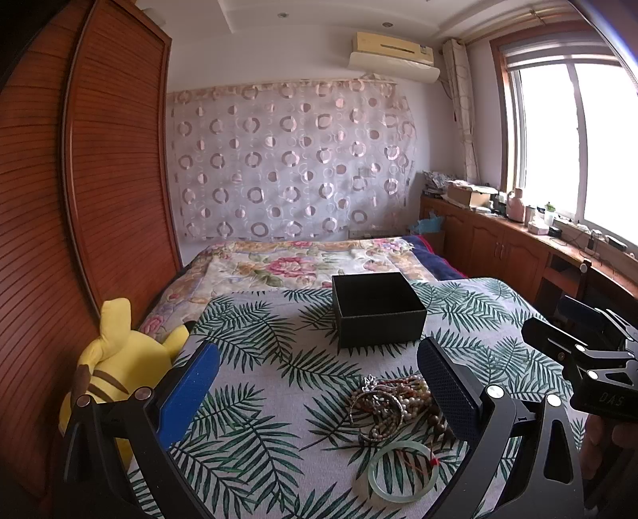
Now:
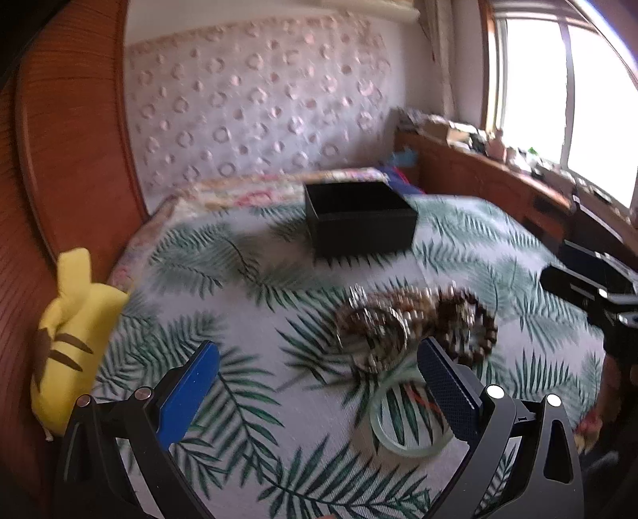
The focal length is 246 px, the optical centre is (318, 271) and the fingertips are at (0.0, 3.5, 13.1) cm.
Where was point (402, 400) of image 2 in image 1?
[394, 462]
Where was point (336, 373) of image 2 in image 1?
[347, 440]
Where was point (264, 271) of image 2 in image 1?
[296, 355]
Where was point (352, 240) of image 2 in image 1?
[369, 333]
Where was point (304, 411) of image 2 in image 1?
[320, 465]
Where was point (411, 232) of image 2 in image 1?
[421, 327]
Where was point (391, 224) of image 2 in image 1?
[403, 320]
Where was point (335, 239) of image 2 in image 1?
[356, 332]
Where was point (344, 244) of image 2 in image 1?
[363, 336]
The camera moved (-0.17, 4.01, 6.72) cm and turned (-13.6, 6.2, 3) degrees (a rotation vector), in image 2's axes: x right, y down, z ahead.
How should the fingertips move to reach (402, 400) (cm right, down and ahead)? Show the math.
In image 1: (394, 462)
Lens distortion: too large to triangulate
Depth by eye ≈ 16.0 cm
Right of the camera ≈ 6.4 cm
Down from the camera ≈ 9.7 cm
From the fingertips = (right, down, depth) − fingertips = (6.4, 9.7, 16.0) − (0.0, 3.5, 13.1) = (6.4, 6.2, 2.9) cm
Between the fingers? no
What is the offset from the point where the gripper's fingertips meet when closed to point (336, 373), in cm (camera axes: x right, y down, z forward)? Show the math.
In image 1: (347, 440)
Lens distortion: too large to triangulate
Depth by eye ≈ 18.2 cm
Right of the camera ≈ 1.4 cm
Down from the camera ≈ 8.0 cm
From the fingertips = (right, down, depth) − fingertips = (1.4, 8.0, 18.2) − (0.0, 3.5, 13.1) = (1.4, 4.5, 5.1) cm
Between the fingers? no
